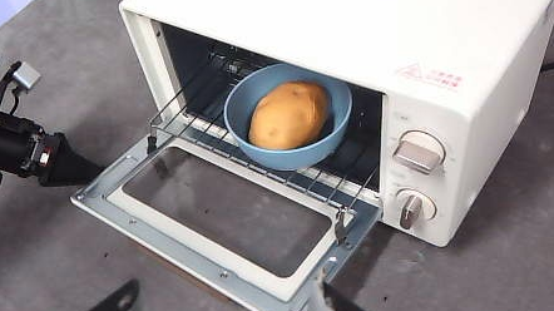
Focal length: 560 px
I want to know the distance between the gripper fingertips and the potato seen at <291, 114>. Use inches.
Answer: The gap from the gripper tips to the potato seen at <291, 114> is around 15.5 inches.
Distance, please: fingertips to the bowl seen at <245, 110>. Use inches.
Answer: Measured from the fingertips, the bowl seen at <245, 110> is 17.2 inches away.
